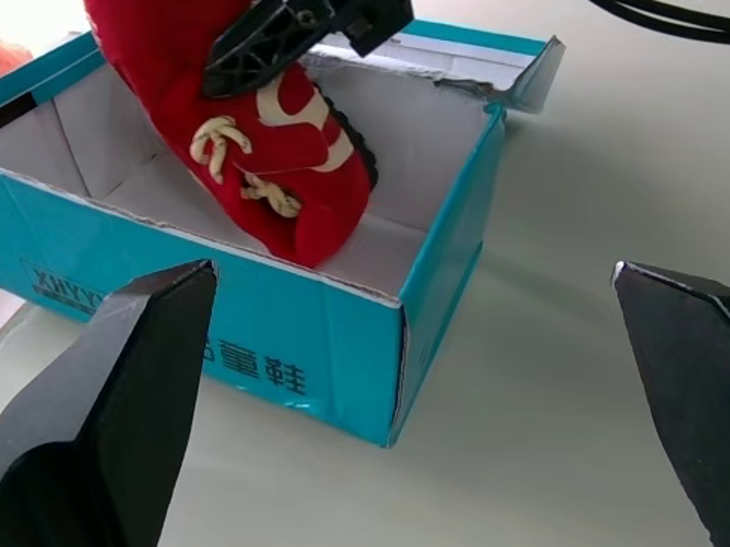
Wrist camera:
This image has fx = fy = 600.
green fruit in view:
NO
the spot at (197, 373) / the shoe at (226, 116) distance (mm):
178
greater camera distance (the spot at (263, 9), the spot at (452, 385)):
spot at (452, 385)
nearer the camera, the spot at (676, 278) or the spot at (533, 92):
spot at (676, 278)
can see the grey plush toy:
NO
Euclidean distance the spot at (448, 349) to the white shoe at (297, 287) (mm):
No white shoe in this image
